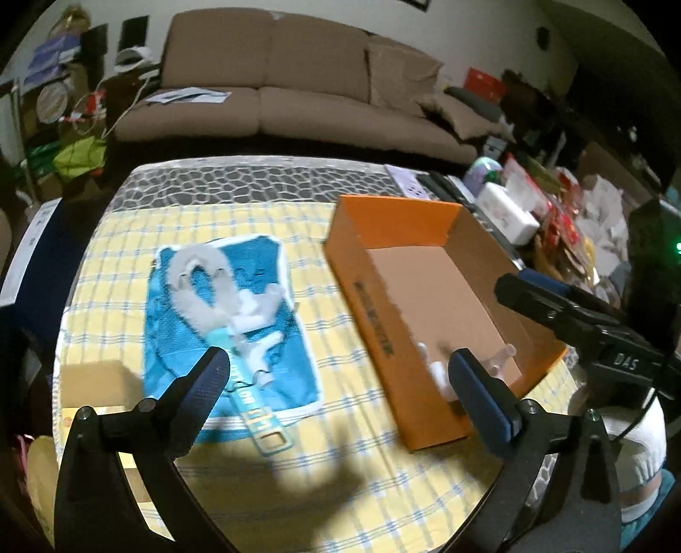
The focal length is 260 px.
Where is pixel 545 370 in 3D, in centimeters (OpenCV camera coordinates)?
(23.6, 10.9, 21.6)

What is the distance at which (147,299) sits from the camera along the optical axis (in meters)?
0.246

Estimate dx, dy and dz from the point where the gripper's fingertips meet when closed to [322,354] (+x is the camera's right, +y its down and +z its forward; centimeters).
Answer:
(-1.6, 4.9, 13.7)

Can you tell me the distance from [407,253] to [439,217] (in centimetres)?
8.3

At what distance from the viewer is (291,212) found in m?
0.413

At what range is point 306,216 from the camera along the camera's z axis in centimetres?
41.3

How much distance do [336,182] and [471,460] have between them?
0.532m

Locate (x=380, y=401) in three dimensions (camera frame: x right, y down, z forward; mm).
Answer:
(43, 130, 245)

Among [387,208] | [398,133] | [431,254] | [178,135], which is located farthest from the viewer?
[398,133]

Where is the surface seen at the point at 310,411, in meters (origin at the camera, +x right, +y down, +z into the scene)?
(-0.024, 0.122, 0.211)

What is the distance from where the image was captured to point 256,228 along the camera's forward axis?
36.7cm

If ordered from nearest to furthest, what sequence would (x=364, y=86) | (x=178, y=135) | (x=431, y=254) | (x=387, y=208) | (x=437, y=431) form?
(x=437, y=431) → (x=387, y=208) → (x=431, y=254) → (x=178, y=135) → (x=364, y=86)

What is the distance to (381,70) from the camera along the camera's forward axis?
121.6 centimetres

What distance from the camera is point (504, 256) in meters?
0.350

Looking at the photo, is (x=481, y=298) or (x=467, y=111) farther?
(x=467, y=111)

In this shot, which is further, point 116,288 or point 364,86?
point 364,86

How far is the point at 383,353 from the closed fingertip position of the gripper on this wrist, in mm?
132

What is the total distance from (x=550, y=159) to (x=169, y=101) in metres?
3.463

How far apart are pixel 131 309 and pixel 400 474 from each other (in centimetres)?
33.7

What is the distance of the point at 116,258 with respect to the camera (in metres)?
0.264

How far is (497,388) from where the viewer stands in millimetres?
76

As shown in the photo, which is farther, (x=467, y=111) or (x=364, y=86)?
(x=364, y=86)

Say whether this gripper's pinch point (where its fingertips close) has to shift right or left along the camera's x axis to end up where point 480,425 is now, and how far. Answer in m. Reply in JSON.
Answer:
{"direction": "right", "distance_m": 0.051}

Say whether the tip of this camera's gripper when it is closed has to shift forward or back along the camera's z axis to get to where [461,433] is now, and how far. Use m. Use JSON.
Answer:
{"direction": "forward", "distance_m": 0.025}

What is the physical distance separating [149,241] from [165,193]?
128 millimetres

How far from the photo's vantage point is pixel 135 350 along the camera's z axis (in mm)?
205

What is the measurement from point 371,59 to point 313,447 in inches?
69.40
